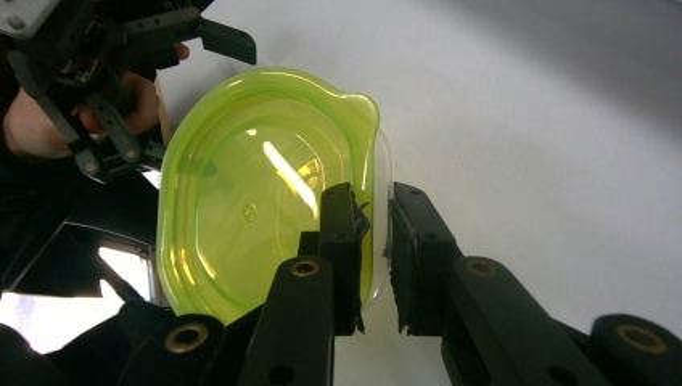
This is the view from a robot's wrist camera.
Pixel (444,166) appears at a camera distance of 16.3 cm.
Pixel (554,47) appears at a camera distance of 15.6 cm.
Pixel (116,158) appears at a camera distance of 22.4 cm.
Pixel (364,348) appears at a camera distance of 15.2 cm.
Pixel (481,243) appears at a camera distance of 14.3 cm.
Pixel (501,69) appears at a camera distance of 16.5 cm.
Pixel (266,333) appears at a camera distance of 5.4 cm.
